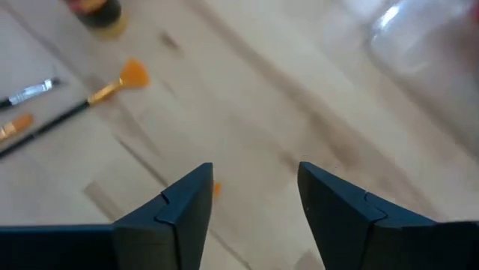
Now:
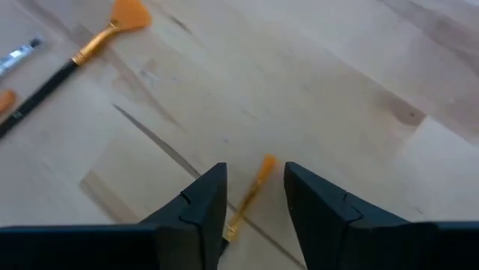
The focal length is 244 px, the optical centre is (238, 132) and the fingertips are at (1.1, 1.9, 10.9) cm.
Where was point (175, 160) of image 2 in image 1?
[156, 180]
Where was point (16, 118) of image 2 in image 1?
[33, 137]
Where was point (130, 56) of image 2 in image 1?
[131, 104]
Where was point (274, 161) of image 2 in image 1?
[220, 187]
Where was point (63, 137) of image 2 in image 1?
[72, 155]
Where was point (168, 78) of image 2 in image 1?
[157, 124]
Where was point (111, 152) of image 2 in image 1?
[110, 170]
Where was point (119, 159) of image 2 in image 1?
[115, 175]
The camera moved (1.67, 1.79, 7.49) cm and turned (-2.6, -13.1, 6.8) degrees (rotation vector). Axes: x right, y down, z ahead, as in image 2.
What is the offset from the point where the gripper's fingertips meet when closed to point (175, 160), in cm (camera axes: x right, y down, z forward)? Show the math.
Same point in image 1: (156, 180)
Lens distortion: small
Without the rotation = (156, 180) rotated by (2.6, 13.1, -6.8) degrees = (220, 172)
Disparity in x = 220 - 175 = 45 px
Pixels from centre = 220 - 238 = -18 px
Depth = (focal length × move right - pixels from centre × move ahead) / disparity = (244 × 1.67 - (-18) × 7.49) / 45 = (407.48 - (-134.82)) / 45 = 542.3 / 45 = 12.1 cm
Right of the camera = (x - centre x) × depth / focal length = (175 - 238) × 12.1 / 244 = -3.1 cm
Down from the camera = (y - centre y) × depth / focal length = (160 - 132) × 12.1 / 244 = 1.4 cm
From the fingertips = (right, down, depth) - fingertips = (-3.1, 1.4, 12.1) - (1.1, 1.9, 10.9) = (-4.2, -0.5, 1.2) cm
Between the fingers? maybe
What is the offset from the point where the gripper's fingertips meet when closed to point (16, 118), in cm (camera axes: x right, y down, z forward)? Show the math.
Same point in image 1: (33, 137)
Lens distortion: small
Without the rotation = (33, 137) rotated by (2.6, 13.1, -6.8) degrees = (115, 144)
Disparity in x = 115 - 16 = 99 px
Pixels from centre = 115 - 238 = -123 px
Depth = (focal length × move right - pixels from centre × move ahead) / disparity = (244 × 1.67 - (-123) × 7.49) / 99 = (407.48 - (-921.27)) / 99 = 1328.75 / 99 = 13.4 cm
Right of the camera ≈ -12.4 cm
Down from the camera ≈ -0.8 cm
From the fingertips = (right, down, depth) - fingertips = (-12.4, -0.8, 13.4) - (1.1, 1.9, 10.9) = (-13.5, -2.7, 2.5) cm
Between the fingers? no
